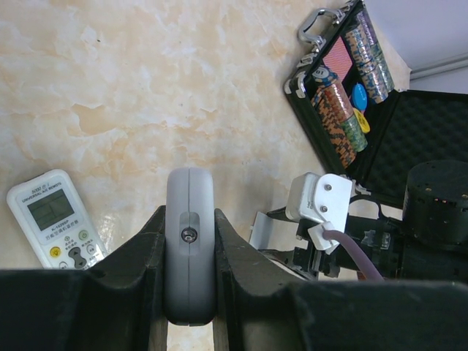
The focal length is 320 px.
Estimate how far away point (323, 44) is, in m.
0.495
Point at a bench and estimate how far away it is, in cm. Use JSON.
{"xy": [20, 72], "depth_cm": 25.9}
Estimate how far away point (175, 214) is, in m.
0.109
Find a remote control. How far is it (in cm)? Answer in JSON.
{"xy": [189, 194], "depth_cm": 11.2}
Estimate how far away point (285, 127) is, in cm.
47.9
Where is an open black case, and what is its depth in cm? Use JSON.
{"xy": [445, 125], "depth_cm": 57.6}
